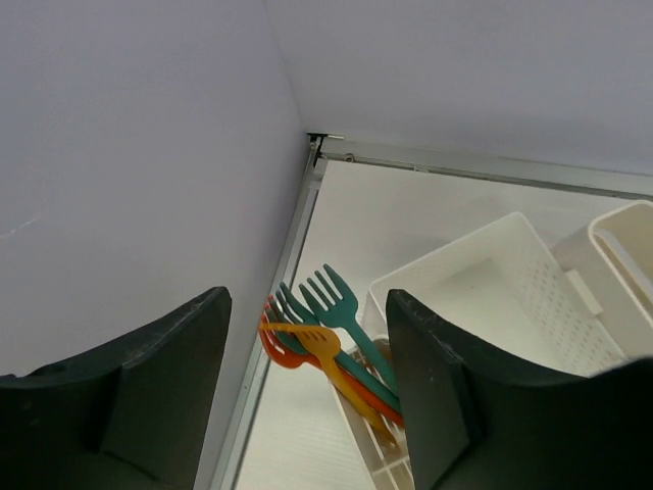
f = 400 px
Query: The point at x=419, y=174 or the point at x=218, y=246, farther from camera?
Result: The point at x=419, y=174.
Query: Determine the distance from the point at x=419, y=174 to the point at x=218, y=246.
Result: 218 millimeters.
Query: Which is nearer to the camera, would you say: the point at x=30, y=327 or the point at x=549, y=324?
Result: The point at x=30, y=327.
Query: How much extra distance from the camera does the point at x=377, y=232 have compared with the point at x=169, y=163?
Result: 158 millimeters.
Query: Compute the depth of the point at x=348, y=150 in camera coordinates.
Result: 443 millimeters.
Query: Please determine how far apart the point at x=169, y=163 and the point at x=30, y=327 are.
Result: 114 millimeters.
